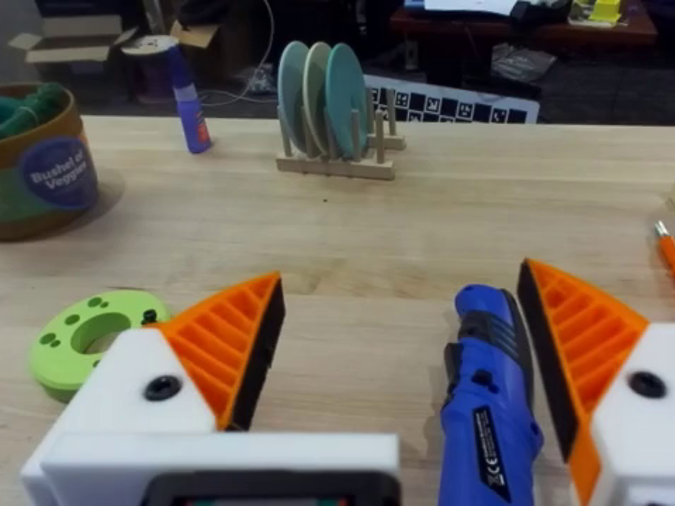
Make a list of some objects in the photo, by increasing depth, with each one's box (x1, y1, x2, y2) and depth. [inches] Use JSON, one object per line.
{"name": "blue cordless screwdriver", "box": [439, 285, 543, 506], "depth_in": 10.4}
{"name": "green ring", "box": [30, 290, 170, 402], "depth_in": 13.1}
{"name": "blue marker", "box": [167, 46, 211, 153], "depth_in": 22.1}
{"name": "cardboard box", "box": [8, 15, 138, 103], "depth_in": 109.2}
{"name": "cardboard box", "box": [170, 8, 257, 83], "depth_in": 119.1}

